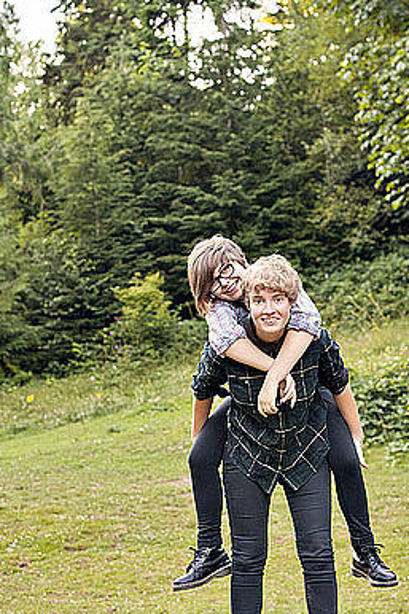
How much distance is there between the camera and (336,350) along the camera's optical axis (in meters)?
4.46

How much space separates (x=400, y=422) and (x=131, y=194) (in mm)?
14500

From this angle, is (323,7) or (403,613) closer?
(403,613)

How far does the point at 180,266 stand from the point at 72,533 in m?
16.4

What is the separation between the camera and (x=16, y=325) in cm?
2275

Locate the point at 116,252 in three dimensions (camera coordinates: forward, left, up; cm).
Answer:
(2558, 230, 144)

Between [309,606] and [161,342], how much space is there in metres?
17.9

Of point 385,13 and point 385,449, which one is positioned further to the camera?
point 385,13

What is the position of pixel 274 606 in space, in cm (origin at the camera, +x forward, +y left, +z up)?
(738, -54, -231)

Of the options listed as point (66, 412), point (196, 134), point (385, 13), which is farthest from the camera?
point (196, 134)

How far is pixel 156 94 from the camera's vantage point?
27.2 meters

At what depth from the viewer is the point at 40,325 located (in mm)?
23912

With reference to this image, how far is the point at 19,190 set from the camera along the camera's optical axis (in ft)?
77.9

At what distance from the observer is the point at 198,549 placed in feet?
15.4

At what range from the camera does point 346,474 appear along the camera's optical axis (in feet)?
14.6

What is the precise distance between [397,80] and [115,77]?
1468 cm

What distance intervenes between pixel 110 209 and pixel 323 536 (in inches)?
871

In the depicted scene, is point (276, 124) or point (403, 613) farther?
point (276, 124)

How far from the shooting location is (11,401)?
784 inches

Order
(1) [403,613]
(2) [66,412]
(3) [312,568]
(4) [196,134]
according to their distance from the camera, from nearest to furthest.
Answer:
(3) [312,568] → (1) [403,613] → (2) [66,412] → (4) [196,134]

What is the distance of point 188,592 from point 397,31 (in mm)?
10546

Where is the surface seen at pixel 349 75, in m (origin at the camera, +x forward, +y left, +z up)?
(15.48, -2.32, 3.71)

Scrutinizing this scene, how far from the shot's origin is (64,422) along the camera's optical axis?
17751mm
